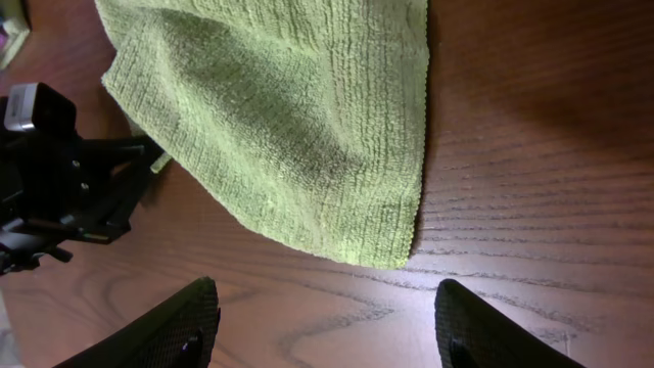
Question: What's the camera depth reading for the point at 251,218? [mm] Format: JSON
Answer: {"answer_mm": 216}

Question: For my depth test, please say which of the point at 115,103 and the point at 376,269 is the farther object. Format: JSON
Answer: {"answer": "point at 115,103"}

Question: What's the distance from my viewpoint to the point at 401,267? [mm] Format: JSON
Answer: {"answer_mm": 180}

